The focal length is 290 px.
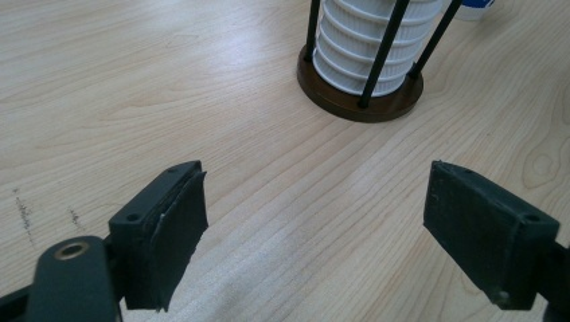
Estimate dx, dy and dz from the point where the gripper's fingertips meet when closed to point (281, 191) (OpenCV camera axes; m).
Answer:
(-0.012, 0.012, 0.071)

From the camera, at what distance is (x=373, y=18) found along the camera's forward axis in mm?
176

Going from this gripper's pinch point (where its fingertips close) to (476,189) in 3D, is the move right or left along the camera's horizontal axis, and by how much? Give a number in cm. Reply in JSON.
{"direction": "right", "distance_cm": 4.1}

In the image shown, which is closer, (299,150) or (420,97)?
(299,150)

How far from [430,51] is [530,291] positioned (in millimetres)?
203

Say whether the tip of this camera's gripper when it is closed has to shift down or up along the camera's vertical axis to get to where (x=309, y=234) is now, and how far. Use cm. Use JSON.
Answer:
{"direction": "down", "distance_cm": 3.5}

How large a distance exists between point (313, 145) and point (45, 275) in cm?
17.1

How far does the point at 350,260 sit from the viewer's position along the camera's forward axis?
0.16 meters

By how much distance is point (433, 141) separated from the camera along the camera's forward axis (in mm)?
222

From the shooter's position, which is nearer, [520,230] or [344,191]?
[520,230]

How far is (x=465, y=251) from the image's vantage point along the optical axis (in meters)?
0.08

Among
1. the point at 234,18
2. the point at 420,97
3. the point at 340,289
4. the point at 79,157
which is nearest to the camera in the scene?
the point at 340,289

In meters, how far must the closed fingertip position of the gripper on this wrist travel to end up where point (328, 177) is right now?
0.08

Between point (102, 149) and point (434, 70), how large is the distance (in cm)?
28.6

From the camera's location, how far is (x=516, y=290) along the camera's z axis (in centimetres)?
6.7

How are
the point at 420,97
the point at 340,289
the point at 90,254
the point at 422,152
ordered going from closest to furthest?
the point at 90,254
the point at 340,289
the point at 422,152
the point at 420,97

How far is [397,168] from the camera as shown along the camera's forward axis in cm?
20.4

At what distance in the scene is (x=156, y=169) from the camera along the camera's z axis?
185 millimetres

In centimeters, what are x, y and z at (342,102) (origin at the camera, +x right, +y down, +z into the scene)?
(4.3, -4.4, 22.2)

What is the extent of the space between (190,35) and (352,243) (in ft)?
0.75

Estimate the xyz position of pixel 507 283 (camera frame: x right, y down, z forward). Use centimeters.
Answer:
(5.2, 2.9, 6.7)

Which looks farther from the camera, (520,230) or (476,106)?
(476,106)

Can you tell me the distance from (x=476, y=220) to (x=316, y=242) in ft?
0.34

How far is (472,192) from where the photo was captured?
78 mm

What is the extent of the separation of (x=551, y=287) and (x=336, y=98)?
0.18 meters

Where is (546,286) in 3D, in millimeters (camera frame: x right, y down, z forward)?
(58, 28, 64)

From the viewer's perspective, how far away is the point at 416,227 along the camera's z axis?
0.18m
